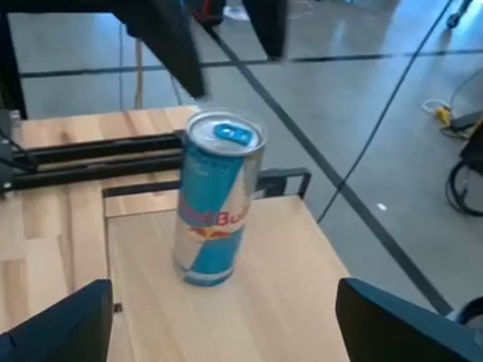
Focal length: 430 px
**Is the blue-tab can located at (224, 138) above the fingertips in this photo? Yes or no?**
Yes.

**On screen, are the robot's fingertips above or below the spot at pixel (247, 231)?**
Below.

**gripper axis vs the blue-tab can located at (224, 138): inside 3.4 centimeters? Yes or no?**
Yes.

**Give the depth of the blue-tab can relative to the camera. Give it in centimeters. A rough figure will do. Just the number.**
27

